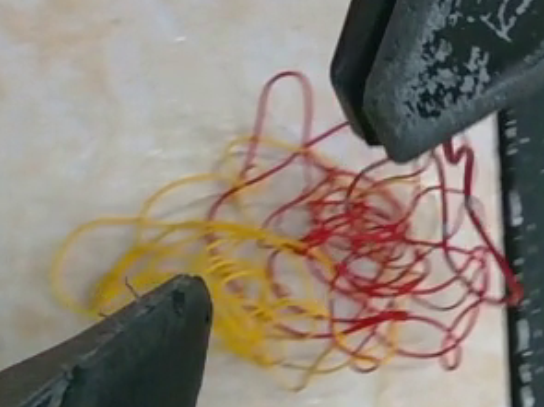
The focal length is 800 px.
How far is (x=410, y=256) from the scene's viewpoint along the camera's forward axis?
37.0 cm

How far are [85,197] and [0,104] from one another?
5.1 centimetres

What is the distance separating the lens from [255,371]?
0.342 m

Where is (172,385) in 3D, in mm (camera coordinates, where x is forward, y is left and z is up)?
(132, 15, -29)

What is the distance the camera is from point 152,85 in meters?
0.362

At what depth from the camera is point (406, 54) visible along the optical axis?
9.9cm

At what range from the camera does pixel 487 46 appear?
104 mm

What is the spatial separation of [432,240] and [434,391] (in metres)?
0.070

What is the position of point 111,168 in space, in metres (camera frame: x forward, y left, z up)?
(0.350, 0.065, 0.015)

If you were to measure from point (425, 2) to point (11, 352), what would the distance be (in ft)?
0.879

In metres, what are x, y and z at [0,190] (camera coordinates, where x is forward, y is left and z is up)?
(0.338, 0.105, 0.005)

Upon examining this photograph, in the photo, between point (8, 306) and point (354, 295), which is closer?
point (8, 306)

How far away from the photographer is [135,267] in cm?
34.1

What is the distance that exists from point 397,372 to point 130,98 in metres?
0.168

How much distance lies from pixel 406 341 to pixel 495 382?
0.049 meters

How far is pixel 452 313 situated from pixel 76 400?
0.291 meters

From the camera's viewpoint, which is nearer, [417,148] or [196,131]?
[417,148]

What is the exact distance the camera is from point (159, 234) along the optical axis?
0.347 m

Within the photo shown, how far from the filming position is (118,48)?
36.3 centimetres

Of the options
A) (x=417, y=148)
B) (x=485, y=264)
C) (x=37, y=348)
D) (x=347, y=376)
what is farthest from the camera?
(x=485, y=264)

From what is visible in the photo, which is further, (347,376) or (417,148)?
(347,376)

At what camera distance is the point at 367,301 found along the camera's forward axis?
0.360m

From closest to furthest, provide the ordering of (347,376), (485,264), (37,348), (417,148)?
(417,148) < (37,348) < (347,376) < (485,264)
